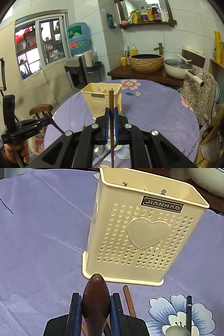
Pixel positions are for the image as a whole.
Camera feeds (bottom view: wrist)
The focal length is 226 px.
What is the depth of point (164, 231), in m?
0.28
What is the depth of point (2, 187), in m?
0.49
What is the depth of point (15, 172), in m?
0.96
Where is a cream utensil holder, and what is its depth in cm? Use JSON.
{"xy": [144, 227], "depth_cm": 27.9}
